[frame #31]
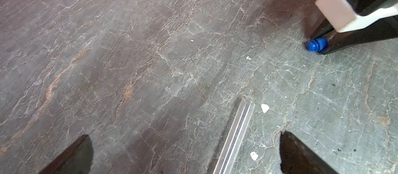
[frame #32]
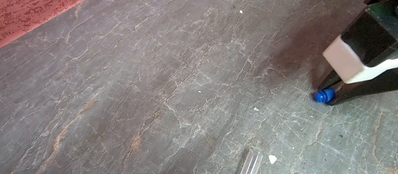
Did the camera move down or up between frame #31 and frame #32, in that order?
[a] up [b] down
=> [a] up
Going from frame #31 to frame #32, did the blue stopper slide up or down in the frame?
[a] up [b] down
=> [b] down
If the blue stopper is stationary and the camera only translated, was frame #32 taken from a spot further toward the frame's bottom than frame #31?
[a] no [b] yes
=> [a] no
